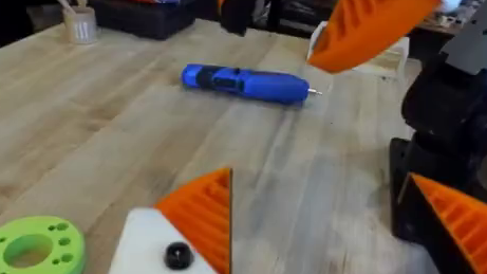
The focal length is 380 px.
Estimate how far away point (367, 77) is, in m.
0.739
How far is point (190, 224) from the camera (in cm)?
15.3
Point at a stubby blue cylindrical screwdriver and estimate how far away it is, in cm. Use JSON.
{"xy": [245, 83], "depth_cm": 60.1}
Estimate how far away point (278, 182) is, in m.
0.458
